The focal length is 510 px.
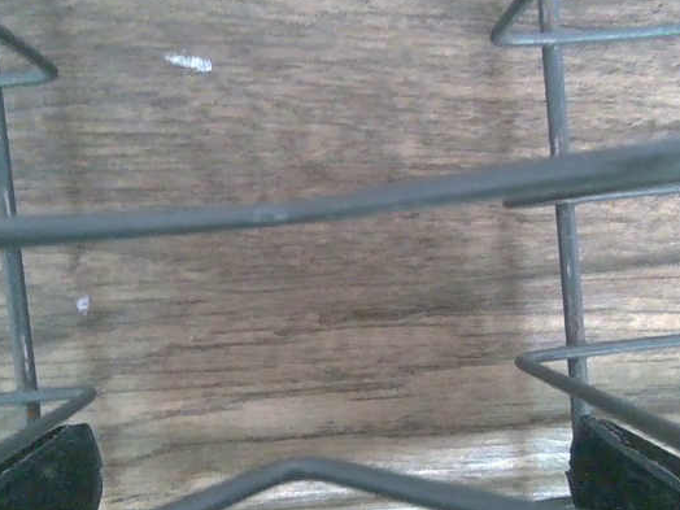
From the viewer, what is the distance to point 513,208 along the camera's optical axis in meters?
0.116

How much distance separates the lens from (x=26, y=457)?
0.249 ft

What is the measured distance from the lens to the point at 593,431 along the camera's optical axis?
85mm

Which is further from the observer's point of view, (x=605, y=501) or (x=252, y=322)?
(x=252, y=322)

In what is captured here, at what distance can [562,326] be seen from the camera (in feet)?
0.387

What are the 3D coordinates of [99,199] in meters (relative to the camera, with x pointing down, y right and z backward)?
(-0.013, -0.054, -0.113)

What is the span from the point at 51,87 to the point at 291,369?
0.083 meters

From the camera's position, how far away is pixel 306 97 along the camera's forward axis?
11.5 cm

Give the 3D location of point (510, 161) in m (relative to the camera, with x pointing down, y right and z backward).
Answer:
(-0.021, 0.039, -0.117)

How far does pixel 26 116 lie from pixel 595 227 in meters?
0.131

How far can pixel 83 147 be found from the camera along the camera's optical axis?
11.3 centimetres

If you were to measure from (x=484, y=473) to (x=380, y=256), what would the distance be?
5.7 cm

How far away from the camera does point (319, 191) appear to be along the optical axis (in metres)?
0.115

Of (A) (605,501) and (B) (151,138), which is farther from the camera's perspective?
(B) (151,138)

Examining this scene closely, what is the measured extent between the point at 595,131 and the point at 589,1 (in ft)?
0.096

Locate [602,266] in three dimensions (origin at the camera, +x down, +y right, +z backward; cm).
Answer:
(0.3, 6.1, -11.8)

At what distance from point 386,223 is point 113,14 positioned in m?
0.077

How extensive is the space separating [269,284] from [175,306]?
0.072ft

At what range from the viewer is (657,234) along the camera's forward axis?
4.66 inches

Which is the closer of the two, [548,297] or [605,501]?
[605,501]

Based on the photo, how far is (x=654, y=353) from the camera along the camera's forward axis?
0.390 ft
